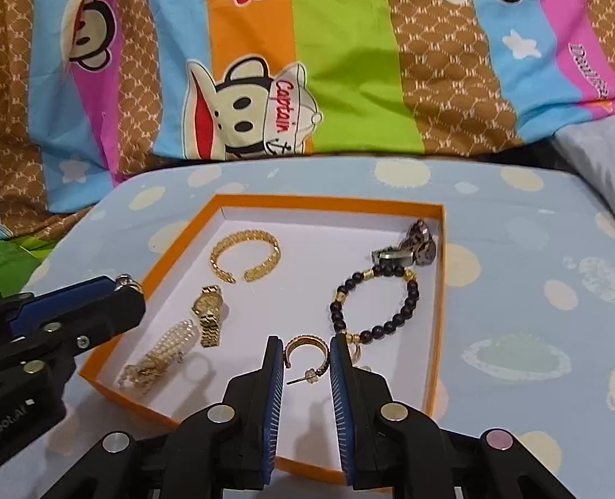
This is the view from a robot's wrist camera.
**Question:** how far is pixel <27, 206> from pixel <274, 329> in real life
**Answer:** ~0.593 m

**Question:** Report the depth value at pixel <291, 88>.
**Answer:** ~0.468 m

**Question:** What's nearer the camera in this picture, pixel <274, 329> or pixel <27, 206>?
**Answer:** Pixel <274, 329>

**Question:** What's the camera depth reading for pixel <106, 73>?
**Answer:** ~0.536 m

